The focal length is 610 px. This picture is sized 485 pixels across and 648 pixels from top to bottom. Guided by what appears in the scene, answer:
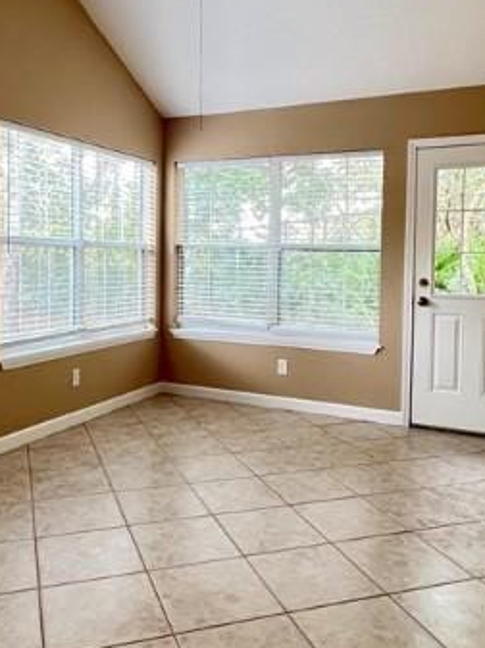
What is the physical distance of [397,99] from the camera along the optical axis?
4.38 metres

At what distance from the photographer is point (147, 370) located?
5.24m

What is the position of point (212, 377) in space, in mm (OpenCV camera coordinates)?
(-274, 437, 5251)

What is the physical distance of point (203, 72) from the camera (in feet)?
14.7

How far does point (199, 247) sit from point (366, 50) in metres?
2.05

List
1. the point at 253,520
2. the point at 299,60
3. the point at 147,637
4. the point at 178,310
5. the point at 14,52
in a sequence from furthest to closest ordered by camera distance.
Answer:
the point at 178,310 → the point at 299,60 → the point at 14,52 → the point at 253,520 → the point at 147,637

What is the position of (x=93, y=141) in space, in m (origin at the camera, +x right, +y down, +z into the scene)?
(-1.10, -1.35, 4.30)

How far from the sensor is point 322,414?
4859mm

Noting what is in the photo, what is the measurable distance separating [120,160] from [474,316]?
2.86m

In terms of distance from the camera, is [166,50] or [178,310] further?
[178,310]

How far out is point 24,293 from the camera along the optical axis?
3.84 metres

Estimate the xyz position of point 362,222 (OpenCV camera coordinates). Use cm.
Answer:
(89, -79, 463)

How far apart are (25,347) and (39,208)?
3.00 ft

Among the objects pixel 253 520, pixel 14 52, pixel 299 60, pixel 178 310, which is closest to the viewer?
pixel 253 520

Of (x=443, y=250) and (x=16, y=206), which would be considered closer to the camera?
(x=16, y=206)

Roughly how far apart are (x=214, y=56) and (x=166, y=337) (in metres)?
2.37

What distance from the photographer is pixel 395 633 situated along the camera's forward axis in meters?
2.12

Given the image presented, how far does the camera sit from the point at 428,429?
4.52 meters

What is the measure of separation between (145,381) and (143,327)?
18.5 inches

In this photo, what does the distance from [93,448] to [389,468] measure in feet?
6.01

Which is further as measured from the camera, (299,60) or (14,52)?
(299,60)

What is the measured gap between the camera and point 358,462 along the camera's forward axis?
3.82 metres

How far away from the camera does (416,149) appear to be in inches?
171
